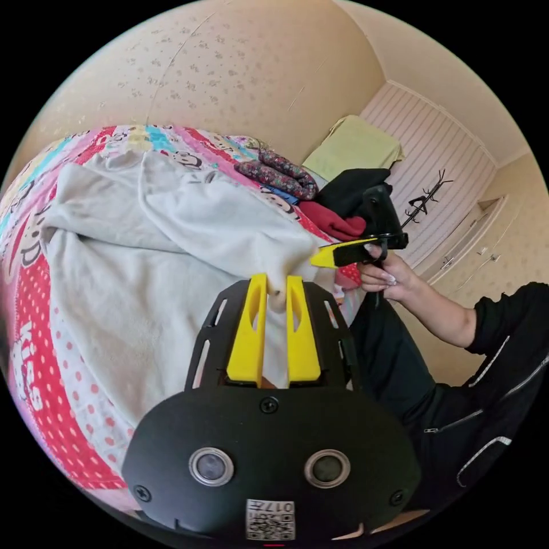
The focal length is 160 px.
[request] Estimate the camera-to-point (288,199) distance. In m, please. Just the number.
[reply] 0.587
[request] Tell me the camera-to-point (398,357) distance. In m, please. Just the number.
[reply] 0.371
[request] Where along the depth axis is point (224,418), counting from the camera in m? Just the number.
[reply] 0.040
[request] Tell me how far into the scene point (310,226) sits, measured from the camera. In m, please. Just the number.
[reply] 0.529
